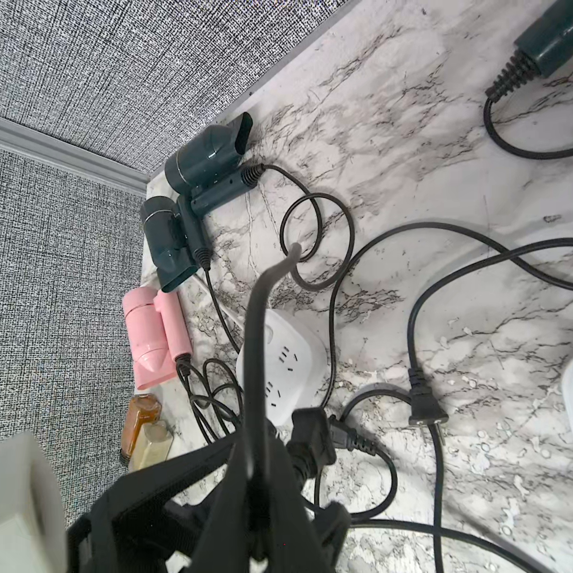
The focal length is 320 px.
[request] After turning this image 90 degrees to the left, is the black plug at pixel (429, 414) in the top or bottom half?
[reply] Top
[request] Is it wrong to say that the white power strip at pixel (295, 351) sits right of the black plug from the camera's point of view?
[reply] Yes
